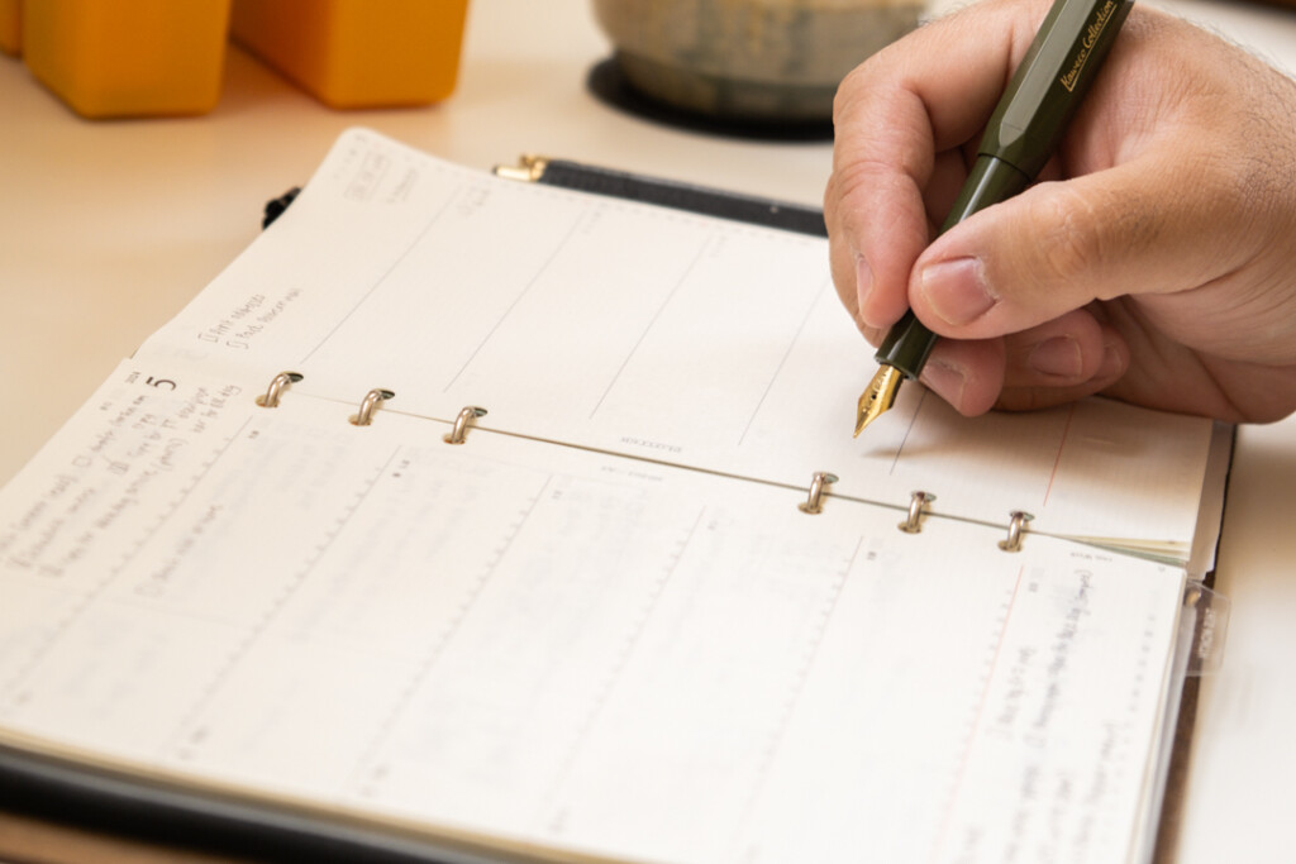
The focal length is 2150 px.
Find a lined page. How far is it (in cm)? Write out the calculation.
Location: (646, 348)
Edge pixels: (257, 248), (1197, 488)
Span in the image = √((1197 - 257)² + (488 - 248)²) = 970 px
Actual span ≈ 19.3 cm
Depth = focal length × actual span / span in the image = 2150 × 19.3 / 970 = 42.8 cm
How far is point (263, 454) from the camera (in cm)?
38.5
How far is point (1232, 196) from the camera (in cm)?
38.7
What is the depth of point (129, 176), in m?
0.505
